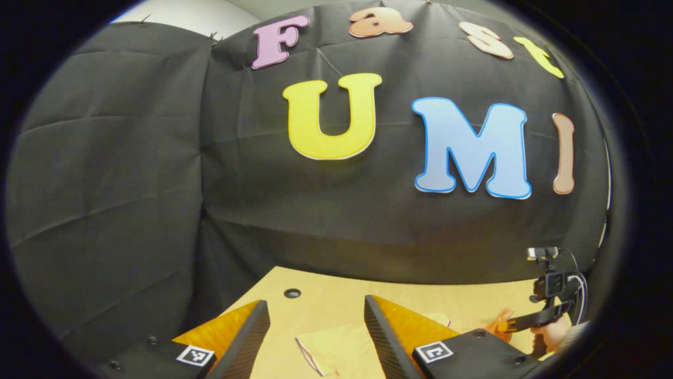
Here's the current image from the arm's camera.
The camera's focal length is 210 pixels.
the point at (476, 313) distance from viewpoint (centimeters)	43.5
straight-line distance the point at (277, 171) to the point at (476, 313) (centimeters)	87.9
Distance (the point at (213, 158), the point at (224, 213)) (centimeters)	28.2
the point at (182, 317) depth from viewpoint (centimeters)	59.7
